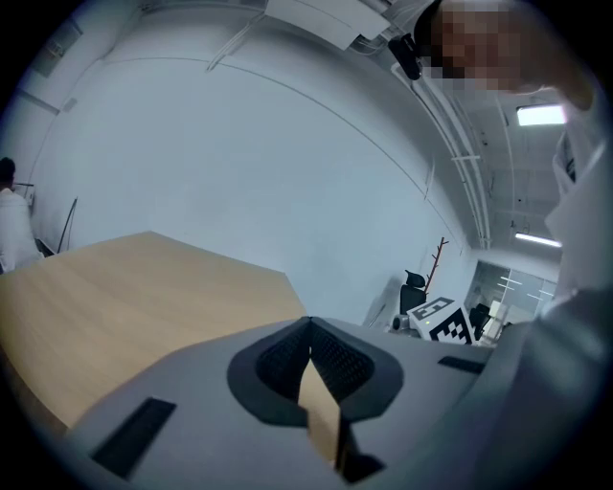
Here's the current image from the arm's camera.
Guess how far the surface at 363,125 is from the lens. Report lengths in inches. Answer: 39.7 in
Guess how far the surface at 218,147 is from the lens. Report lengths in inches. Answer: 28.3 in
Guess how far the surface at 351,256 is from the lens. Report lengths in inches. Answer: 46.4 in
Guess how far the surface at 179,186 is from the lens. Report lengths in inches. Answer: 26.9 in
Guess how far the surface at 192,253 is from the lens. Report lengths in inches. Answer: 26.8 in
